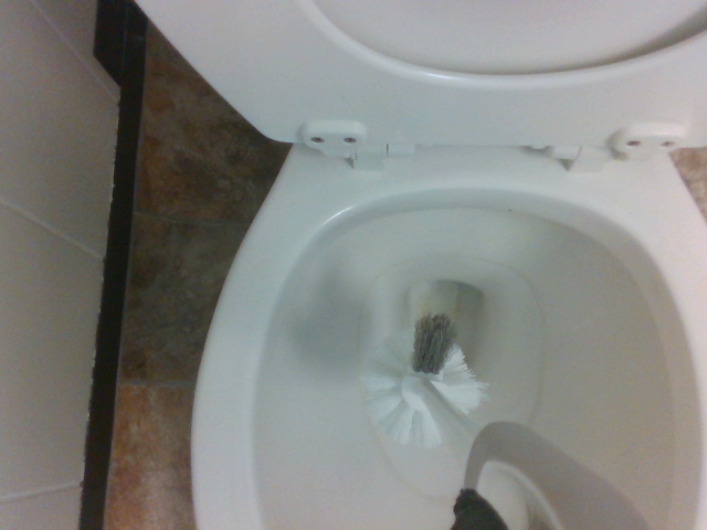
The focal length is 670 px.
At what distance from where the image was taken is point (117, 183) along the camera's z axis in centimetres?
78.8

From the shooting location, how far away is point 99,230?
2.431ft

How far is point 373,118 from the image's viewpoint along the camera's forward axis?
0.387 m

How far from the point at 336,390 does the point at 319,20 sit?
0.333 meters

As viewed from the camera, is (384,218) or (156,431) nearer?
(384,218)

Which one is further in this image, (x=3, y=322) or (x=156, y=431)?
(x=156, y=431)

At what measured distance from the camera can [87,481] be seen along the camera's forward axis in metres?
0.725

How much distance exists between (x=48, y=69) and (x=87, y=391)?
332 mm

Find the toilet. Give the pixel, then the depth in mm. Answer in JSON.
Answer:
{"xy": [238, 364], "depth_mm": 430}

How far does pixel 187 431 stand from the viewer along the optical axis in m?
0.811

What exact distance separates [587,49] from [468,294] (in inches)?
14.64

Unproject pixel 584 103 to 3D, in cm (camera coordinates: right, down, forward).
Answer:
(12.4, -8.4, 36.6)

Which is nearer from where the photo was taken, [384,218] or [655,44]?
[655,44]

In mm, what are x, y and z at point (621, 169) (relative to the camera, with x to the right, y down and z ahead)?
(174, -58, 443)

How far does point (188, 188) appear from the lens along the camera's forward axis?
0.859 m

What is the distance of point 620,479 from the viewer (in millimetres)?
488

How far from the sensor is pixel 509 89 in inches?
14.08

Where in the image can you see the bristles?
(425, 390)

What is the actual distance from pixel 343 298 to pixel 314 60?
0.851 feet
